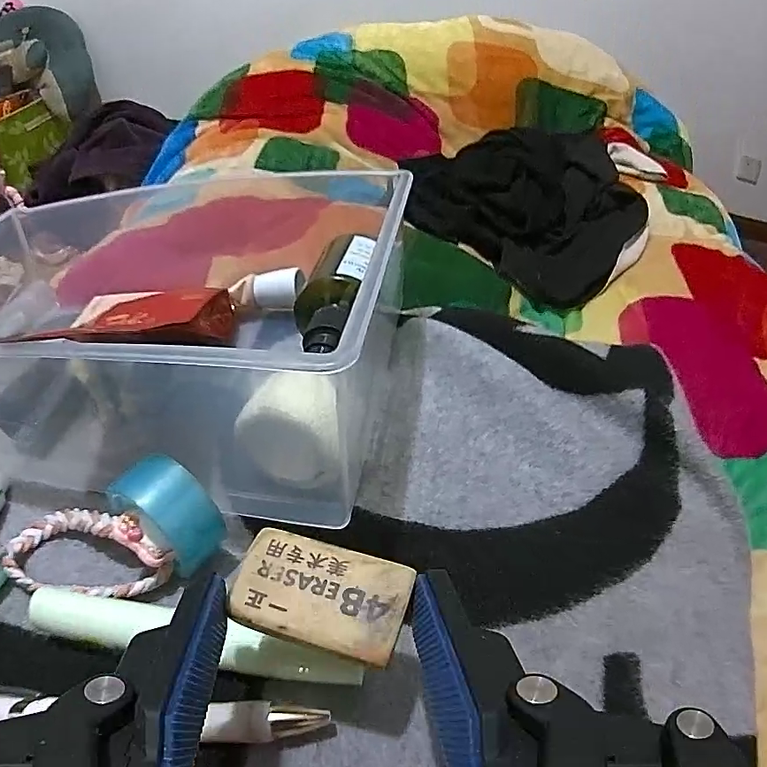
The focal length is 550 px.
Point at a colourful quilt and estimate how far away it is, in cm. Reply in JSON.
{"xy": [371, 94], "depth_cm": 66.9}
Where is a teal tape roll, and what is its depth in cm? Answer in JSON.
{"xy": [180, 517], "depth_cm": 15.6}
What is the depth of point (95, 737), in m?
0.07
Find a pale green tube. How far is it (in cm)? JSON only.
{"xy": [61, 613], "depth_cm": 15.3}
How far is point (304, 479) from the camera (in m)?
0.17
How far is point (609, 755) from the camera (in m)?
0.06
